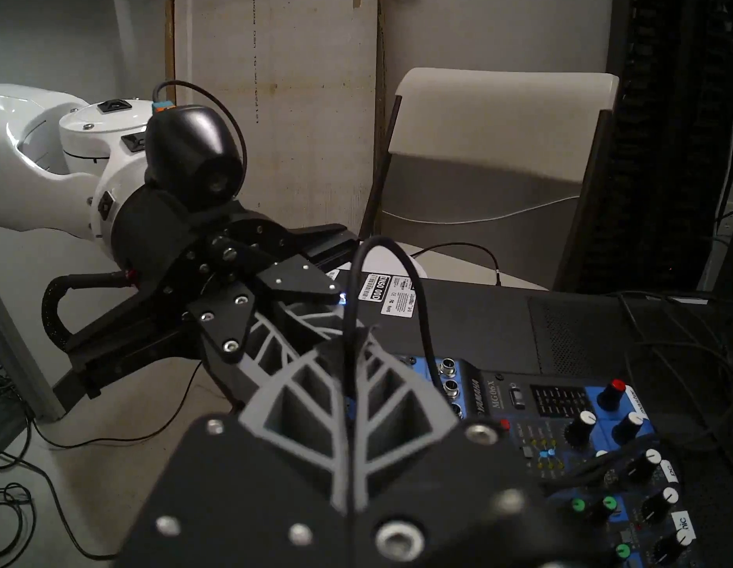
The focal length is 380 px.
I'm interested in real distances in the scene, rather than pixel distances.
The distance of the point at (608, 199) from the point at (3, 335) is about 1.63 m.
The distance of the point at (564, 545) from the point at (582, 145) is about 0.77 m.
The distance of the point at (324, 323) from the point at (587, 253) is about 1.08 m.
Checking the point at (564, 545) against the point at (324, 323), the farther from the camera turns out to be the point at (324, 323).
